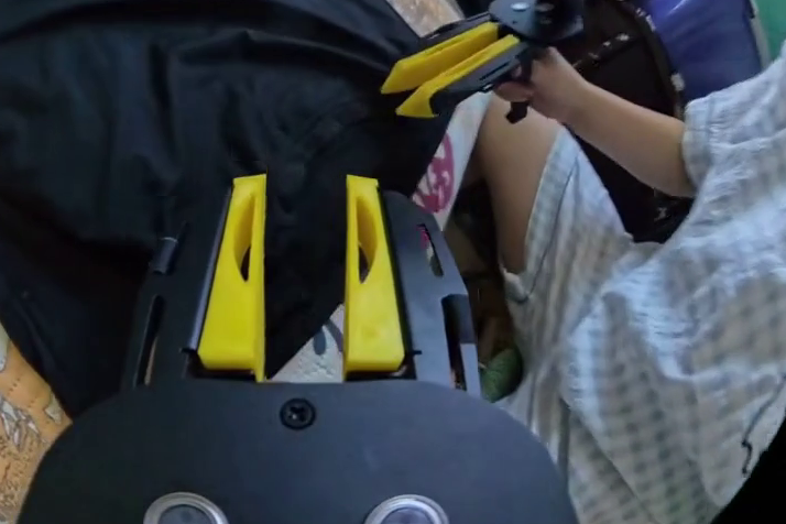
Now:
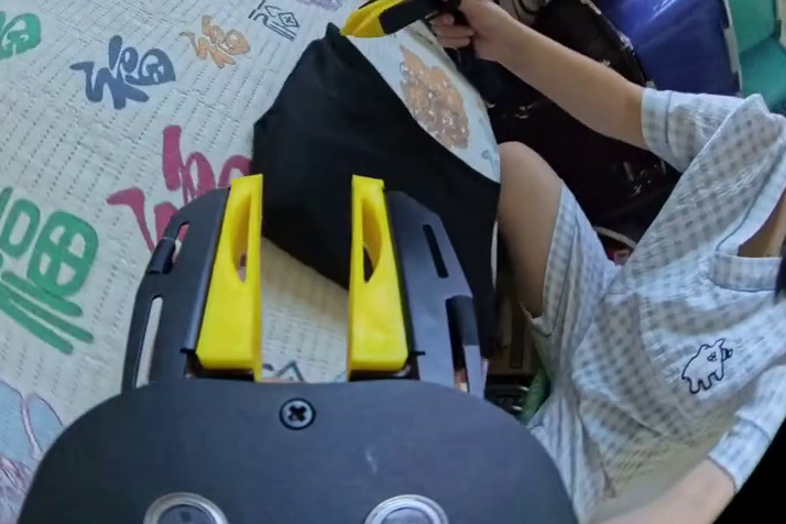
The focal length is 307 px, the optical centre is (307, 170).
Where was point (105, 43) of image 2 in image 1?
out of view
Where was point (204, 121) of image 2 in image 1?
out of view
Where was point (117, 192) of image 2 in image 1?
out of view
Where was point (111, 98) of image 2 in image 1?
out of view
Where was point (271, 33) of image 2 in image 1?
out of view
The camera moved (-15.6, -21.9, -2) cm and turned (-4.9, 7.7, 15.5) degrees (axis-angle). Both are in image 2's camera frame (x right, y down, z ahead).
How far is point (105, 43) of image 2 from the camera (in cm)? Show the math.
In image 1: out of view, so can't triangulate
Estimated depth ≈ 20.9 cm
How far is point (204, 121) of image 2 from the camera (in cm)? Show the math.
In image 1: out of view, so can't triangulate
Estimated depth ≈ 22.9 cm
